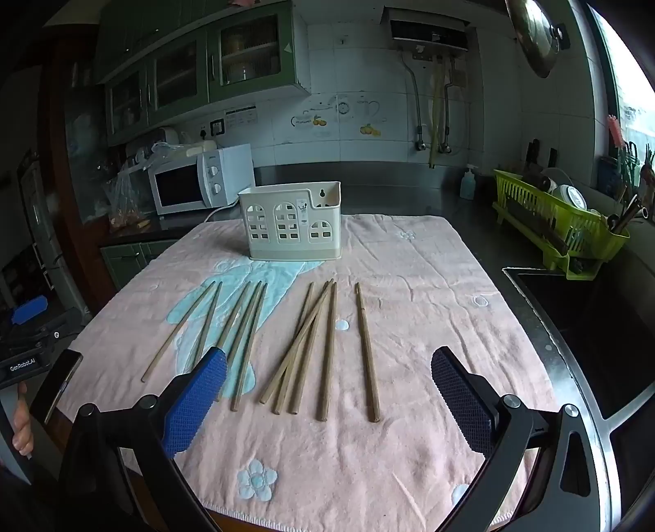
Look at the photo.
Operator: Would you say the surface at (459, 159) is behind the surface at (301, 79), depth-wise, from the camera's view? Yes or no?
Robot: Yes.
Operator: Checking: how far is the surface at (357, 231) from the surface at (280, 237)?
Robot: Approximately 21.7 centimetres.
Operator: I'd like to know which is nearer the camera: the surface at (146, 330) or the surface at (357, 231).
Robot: The surface at (146, 330).
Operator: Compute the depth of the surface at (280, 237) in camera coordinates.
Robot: Approximately 48.0 centimetres.
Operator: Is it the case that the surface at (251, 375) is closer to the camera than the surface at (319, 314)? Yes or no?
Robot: Yes.
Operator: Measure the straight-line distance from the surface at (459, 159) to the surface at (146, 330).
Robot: Approximately 136.4 centimetres.
